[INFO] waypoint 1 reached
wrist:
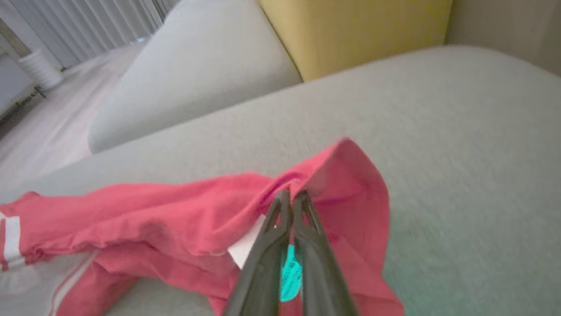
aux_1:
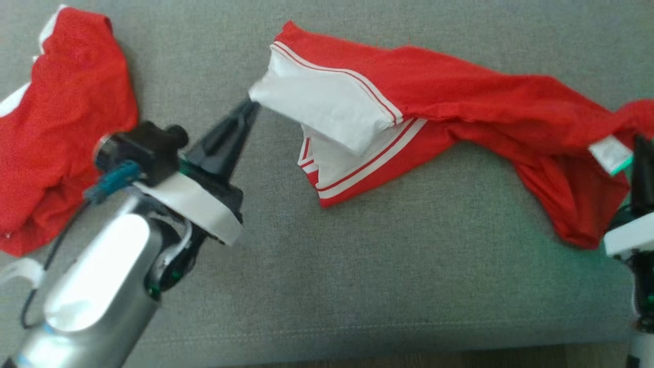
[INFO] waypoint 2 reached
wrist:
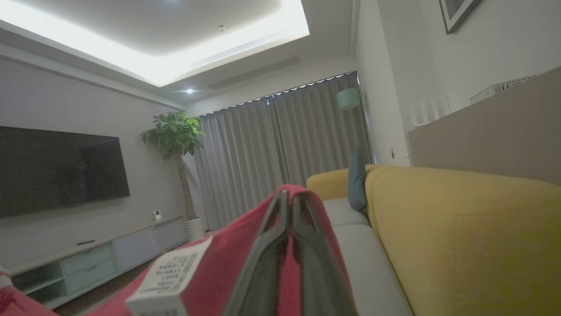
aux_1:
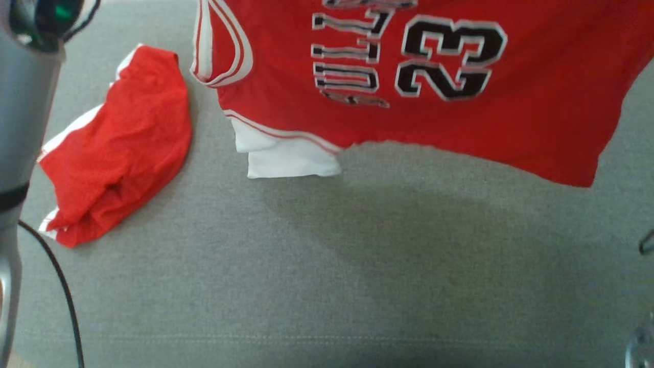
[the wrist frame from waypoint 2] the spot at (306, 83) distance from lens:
379.6 centimeters
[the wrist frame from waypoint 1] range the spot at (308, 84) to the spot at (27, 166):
187.5 centimeters
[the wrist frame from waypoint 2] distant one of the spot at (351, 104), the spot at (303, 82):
The spot at (303, 82)
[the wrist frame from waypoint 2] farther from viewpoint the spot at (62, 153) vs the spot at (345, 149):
The spot at (345, 149)
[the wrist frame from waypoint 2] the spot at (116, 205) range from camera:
266.9 centimeters
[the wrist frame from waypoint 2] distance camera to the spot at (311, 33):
299.2 centimeters
